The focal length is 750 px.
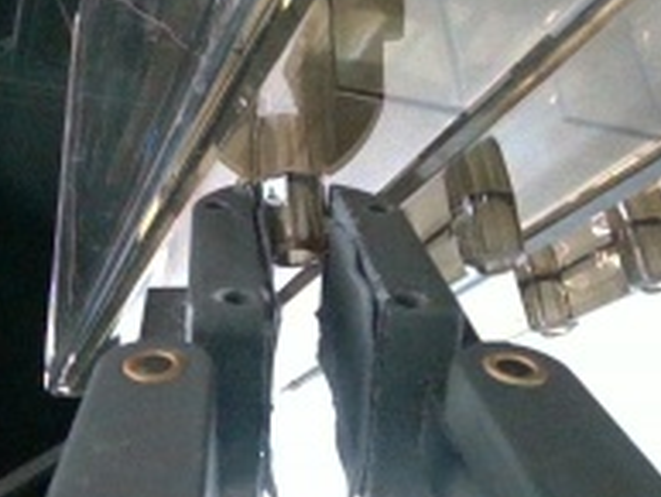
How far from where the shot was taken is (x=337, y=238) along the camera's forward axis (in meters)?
0.095

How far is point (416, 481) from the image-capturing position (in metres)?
0.084

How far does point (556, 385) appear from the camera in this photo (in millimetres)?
72

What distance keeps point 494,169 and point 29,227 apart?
1292 mm

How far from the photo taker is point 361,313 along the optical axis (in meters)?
0.084

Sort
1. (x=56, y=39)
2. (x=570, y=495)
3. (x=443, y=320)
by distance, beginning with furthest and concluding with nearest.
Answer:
(x=56, y=39), (x=443, y=320), (x=570, y=495)

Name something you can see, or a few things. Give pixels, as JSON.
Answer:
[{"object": "small knob", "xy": [296, 210]}]

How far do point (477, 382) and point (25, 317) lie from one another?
4.121ft

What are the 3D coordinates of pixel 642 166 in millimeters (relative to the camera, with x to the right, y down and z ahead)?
(38, -10, 97)

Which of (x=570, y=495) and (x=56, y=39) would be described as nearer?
(x=570, y=495)

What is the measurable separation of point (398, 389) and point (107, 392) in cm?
3.0

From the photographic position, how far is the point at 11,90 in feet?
4.082

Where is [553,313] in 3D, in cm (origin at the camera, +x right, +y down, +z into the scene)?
(3.8, 1.1, 13.9)

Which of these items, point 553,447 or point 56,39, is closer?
point 553,447

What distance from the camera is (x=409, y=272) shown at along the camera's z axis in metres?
0.085

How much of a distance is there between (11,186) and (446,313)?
133.1cm

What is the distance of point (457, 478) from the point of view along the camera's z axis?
0.075 m

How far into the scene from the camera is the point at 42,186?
1294 mm
